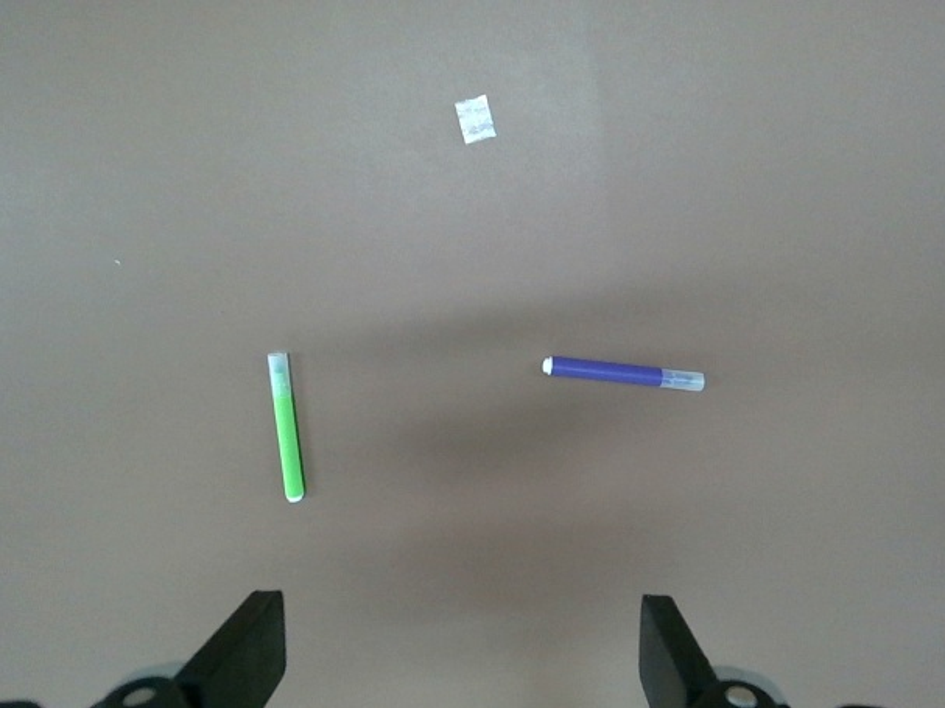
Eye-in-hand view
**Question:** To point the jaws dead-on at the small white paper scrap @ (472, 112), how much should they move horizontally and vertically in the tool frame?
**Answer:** Left: 0.013 metres, up: 0.234 metres

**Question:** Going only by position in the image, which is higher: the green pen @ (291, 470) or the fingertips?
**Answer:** The green pen @ (291, 470)

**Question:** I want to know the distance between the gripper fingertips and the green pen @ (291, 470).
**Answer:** 0.392 metres

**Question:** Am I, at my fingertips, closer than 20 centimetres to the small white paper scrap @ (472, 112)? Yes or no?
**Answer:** No

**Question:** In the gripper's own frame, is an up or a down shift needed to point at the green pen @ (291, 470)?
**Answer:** Down

